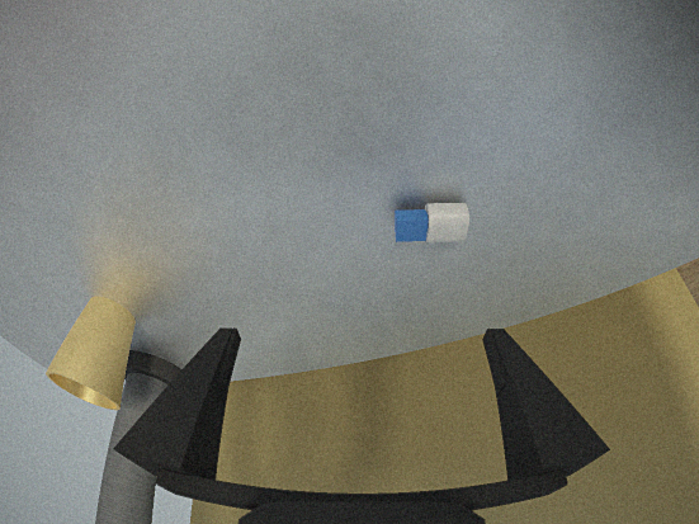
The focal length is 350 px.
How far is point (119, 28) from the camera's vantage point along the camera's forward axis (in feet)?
0.33

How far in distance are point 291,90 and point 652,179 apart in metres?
0.21

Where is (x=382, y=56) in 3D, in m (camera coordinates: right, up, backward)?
(0.012, 0.081, -0.119)

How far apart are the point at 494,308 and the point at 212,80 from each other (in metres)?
0.24

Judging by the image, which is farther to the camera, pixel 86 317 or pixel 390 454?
pixel 390 454

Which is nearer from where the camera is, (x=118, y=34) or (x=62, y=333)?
(x=118, y=34)

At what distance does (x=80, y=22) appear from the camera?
0.311ft

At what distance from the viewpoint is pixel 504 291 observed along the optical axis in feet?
0.76

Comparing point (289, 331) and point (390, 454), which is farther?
point (390, 454)

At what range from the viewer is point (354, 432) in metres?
0.62

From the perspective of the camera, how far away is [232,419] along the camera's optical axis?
76.0 centimetres

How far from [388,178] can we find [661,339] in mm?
649

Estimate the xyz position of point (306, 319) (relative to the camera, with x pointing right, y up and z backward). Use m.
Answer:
(-0.033, -0.043, -0.258)

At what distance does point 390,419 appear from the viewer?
613mm

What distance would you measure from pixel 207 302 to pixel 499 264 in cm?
21.0

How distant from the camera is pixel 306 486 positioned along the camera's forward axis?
0.58 metres

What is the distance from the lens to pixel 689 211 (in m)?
0.17
